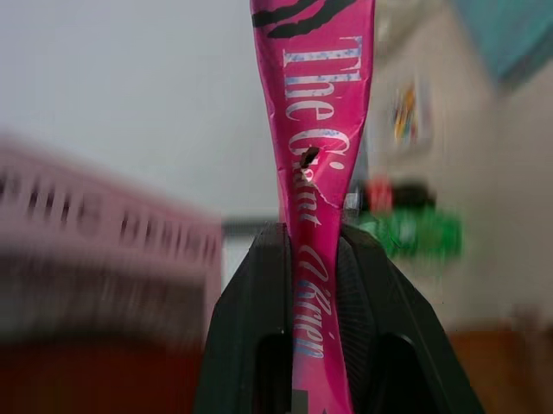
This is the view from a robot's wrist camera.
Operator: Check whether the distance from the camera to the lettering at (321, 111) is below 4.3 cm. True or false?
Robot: false
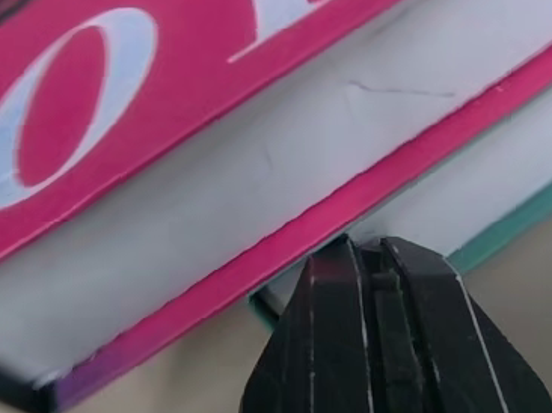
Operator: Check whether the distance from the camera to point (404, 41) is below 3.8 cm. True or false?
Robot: false
